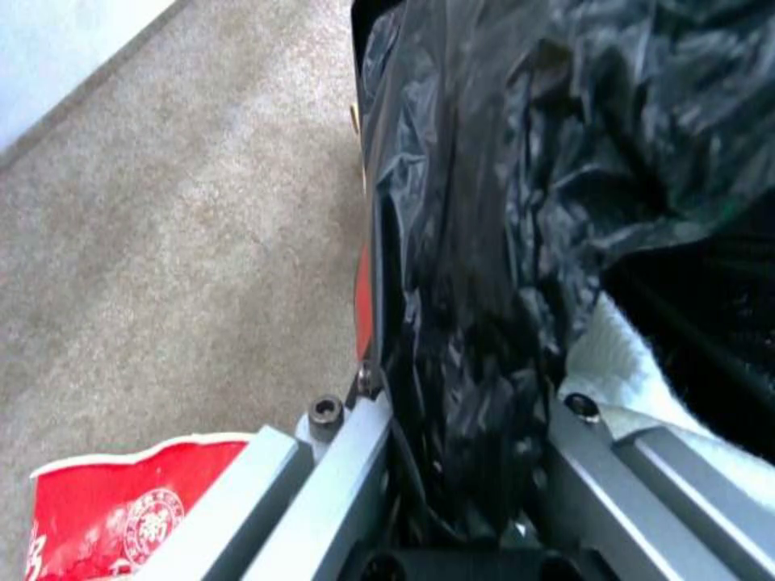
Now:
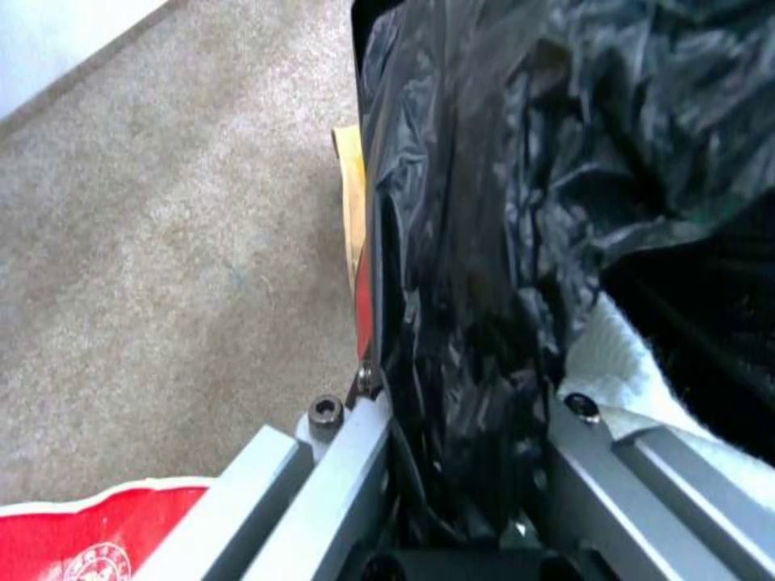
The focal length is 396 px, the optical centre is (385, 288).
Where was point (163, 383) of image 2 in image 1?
[202, 350]
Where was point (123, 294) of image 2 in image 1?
[163, 271]
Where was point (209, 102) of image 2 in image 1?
[232, 86]
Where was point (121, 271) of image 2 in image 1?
[159, 249]
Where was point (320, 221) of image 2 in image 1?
[341, 195]
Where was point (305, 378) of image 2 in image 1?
[331, 343]
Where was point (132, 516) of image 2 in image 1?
[182, 467]
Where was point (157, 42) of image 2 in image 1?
[180, 30]
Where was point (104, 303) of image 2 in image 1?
[146, 278]
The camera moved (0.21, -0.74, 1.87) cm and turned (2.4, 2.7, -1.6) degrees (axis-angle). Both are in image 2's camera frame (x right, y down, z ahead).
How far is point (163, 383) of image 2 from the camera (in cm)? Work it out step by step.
Same point in image 1: (202, 350)
Lens distortion: small, but non-square pixels can throw off triangulation
Estimated depth ≈ 33.7 cm
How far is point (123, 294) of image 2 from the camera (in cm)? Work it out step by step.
Same point in image 1: (163, 271)
Lens distortion: small
Corrected for the turn = (163, 271) rotated by (-2.4, -2.7, 1.6) degrees = (138, 281)
Shift in x = 138 - 123 = 15 px
Pixels from centre = 138 - 385 = -247 px
Depth = (focal length · move right - pixels from centre · move ahead) / shift = (396 · 0.21 - (-247) · 1.87) / 15 = (83.16 - (-461.89)) / 15 = 545.05 / 15 = 36.3 cm
